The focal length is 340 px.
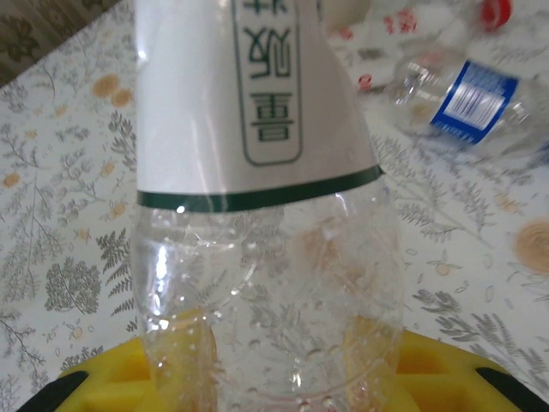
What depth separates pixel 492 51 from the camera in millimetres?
333

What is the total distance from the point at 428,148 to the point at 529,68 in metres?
0.13

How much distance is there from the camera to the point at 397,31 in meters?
0.34

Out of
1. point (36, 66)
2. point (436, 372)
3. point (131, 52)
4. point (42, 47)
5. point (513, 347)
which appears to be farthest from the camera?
point (42, 47)

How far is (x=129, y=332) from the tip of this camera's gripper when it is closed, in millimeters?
247

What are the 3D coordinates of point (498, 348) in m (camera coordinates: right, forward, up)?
(0.154, 0.230, -0.099)

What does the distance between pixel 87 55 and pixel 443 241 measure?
515mm

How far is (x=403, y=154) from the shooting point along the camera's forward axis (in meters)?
0.31

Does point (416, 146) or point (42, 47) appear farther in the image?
point (42, 47)

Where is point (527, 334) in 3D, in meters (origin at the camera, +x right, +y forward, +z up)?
(0.173, 0.230, -0.089)

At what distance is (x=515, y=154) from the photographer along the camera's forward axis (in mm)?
284

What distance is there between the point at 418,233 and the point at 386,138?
9.7 centimetres

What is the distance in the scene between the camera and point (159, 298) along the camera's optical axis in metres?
0.08

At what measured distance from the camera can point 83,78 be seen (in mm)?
454

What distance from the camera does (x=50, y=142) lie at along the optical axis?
41.4 centimetres

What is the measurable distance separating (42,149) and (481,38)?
1.700ft

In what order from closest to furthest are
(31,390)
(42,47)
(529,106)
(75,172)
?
(529,106), (31,390), (75,172), (42,47)

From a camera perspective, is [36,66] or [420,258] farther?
[36,66]

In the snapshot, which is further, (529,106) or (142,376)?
(529,106)

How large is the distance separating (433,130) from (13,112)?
53.1 cm

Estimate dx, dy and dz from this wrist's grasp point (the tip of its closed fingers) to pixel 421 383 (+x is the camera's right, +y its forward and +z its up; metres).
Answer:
(0.024, -0.035, 0.004)

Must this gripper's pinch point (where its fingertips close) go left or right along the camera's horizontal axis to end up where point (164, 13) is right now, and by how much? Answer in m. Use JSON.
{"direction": "left", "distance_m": 0.021}

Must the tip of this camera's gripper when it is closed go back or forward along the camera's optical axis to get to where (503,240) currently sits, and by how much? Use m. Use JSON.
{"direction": "forward", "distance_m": 0.164}

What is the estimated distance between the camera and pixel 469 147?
295mm

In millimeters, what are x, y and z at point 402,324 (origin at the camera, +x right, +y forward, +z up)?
(94, 248, -88)

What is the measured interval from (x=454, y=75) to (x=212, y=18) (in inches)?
10.18

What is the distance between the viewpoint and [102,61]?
46.1 centimetres
